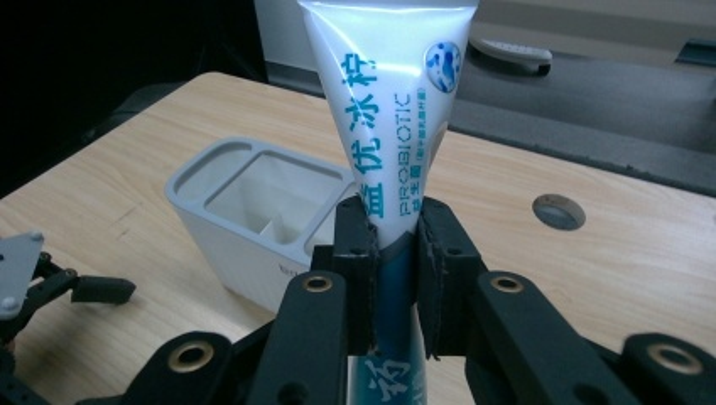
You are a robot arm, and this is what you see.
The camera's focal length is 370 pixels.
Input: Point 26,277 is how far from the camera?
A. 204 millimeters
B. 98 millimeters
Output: A
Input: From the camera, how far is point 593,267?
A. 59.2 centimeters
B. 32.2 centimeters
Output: B
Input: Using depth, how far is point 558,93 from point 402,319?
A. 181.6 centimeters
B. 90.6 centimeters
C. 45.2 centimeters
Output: A
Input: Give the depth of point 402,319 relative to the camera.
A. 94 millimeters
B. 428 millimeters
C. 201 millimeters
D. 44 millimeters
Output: A
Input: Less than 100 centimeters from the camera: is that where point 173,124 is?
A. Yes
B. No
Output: A
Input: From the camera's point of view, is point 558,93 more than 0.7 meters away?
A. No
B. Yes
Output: B
